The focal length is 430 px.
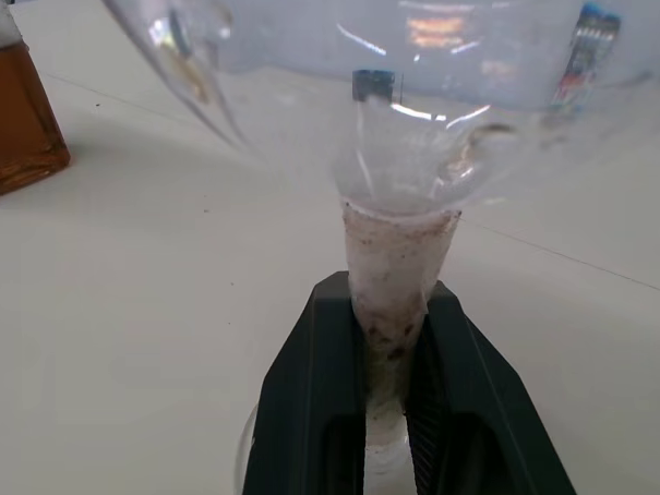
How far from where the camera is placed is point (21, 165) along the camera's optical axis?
0.211 metres

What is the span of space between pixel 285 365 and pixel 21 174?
21.6 cm

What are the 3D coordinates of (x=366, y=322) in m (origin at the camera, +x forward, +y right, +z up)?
(0.068, 0.006, -0.012)

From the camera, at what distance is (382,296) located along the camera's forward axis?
2.52 inches

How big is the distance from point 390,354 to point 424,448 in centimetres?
1.5

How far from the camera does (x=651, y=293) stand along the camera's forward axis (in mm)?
161

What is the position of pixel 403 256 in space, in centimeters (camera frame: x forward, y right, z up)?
(6.0, 1.0, -0.1)

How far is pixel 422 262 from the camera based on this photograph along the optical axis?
6.2cm

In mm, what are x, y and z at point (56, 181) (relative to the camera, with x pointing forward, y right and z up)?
(220, -141, 34)

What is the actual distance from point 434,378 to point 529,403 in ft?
0.045

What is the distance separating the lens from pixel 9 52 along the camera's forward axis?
0.192 m

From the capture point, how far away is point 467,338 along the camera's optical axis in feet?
0.225

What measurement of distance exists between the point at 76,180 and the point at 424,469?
221mm

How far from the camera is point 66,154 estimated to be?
0.228 meters

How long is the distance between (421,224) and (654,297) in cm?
15.0

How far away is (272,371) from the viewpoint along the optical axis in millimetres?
64

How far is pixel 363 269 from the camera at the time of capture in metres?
0.064
